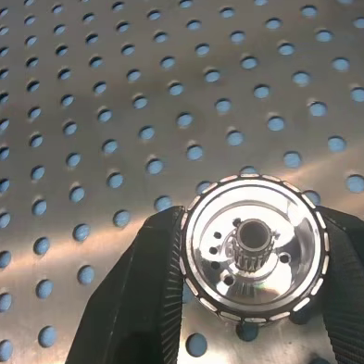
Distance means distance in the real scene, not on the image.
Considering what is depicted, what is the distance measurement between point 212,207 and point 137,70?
3.94 inches

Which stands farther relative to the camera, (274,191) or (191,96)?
(191,96)

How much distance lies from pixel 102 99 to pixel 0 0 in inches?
4.61

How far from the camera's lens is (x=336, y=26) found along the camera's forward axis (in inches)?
6.02

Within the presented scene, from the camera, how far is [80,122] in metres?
0.17

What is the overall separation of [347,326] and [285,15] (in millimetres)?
139

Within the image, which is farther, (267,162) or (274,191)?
(267,162)

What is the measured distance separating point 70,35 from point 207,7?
74 mm

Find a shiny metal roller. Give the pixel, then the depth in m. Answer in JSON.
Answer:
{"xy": [251, 248], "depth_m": 0.083}

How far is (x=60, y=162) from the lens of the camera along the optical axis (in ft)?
0.52

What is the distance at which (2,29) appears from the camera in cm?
21.1

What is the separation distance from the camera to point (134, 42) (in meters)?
0.18

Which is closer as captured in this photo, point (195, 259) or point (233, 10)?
point (195, 259)

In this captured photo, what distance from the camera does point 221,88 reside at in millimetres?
155

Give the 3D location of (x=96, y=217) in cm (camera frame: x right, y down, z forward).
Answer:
(-3.3, 1.4, 14.3)

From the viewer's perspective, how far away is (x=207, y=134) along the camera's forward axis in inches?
5.79

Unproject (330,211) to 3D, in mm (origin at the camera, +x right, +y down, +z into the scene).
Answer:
(39, 8, 95)

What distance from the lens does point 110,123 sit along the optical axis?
0.526 ft
